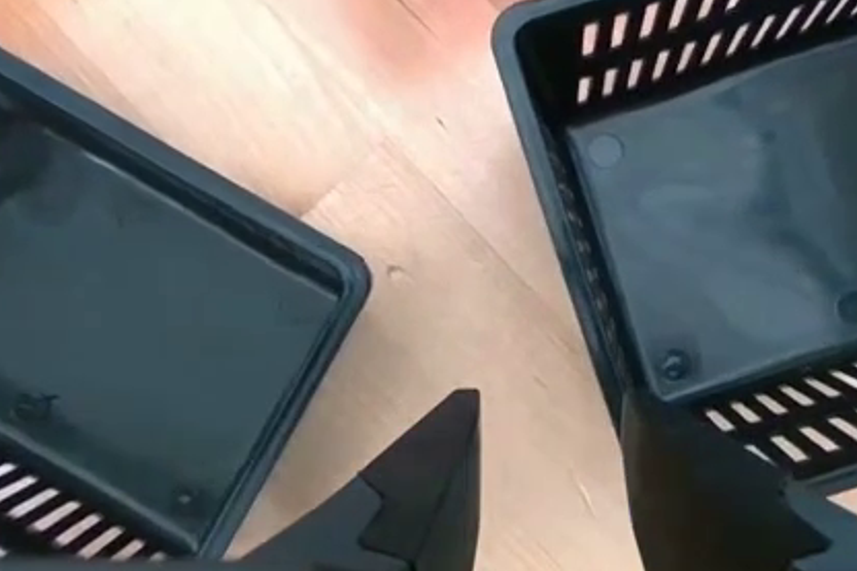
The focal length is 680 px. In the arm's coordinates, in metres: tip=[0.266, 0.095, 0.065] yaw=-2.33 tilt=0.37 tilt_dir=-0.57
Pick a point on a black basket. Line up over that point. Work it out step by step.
Black basket: at (837, 114)
Where the gripper would land: (555, 373)
Offset right in the picture ~ 0.077 m
Offset up in the picture ~ 0.070 m
Picture right, in the arm's axes = (cos(yaw), sin(yaw)) = (cos(-2.33), sin(-2.33)) = (-0.688, -0.725)
Picture up, in the arm's axes = (-sin(yaw), cos(yaw)) = (0.725, -0.688)
Move = offset right * picture right + offset up * picture up = 0.077 * (-0.688, -0.725) + 0.070 * (0.725, -0.688) = (-0.002, -0.104) m
Goal = tip + move = (0.266, 0.095) + (-0.002, -0.104) = (0.264, -0.009) m
Distance to move = sqrt((-0.002)**2 + (-0.104)**2) = 0.104 m
Lined up to begin with (within 0.02 m)? 0.104 >= 0.02, so no
